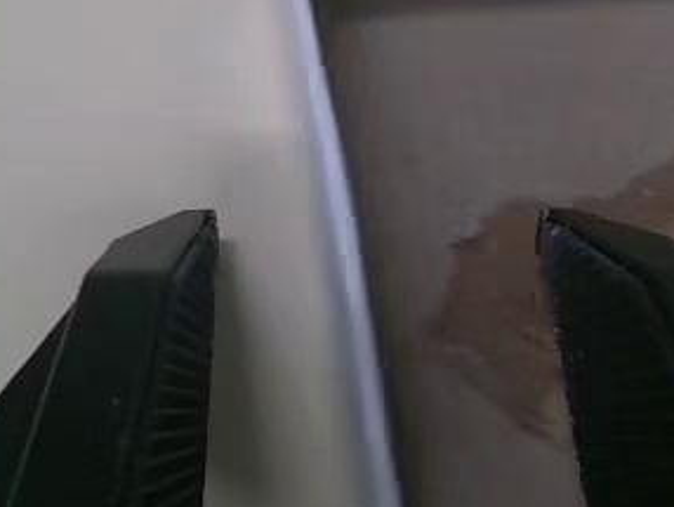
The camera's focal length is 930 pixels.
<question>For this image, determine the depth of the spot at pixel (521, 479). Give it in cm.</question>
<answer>10.2</answer>
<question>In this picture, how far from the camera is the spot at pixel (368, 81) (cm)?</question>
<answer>11.7</answer>
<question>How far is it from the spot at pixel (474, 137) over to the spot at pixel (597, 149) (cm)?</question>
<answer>1.7</answer>
